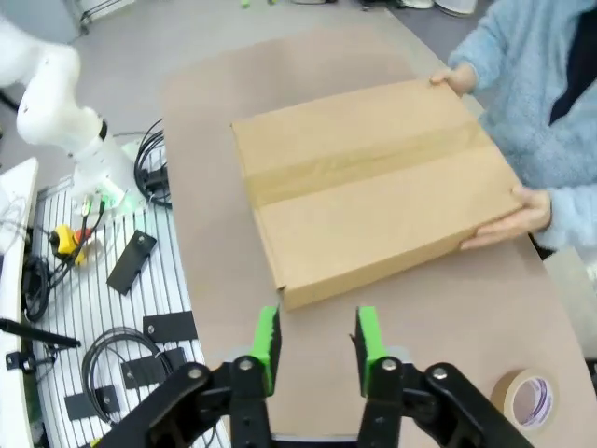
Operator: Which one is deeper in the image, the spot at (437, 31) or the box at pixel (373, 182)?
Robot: the spot at (437, 31)
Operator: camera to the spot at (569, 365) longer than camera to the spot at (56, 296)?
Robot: no
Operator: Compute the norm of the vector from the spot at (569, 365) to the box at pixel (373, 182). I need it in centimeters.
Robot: 47.6 cm
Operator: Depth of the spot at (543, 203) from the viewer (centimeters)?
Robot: 35.3 cm
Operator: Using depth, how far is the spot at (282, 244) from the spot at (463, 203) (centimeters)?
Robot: 22.7 cm
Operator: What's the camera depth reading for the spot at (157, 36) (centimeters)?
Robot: 245.8 cm
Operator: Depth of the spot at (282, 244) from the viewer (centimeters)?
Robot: 36.6 cm
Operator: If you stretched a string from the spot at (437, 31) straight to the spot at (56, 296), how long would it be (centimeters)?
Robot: 299.5 cm
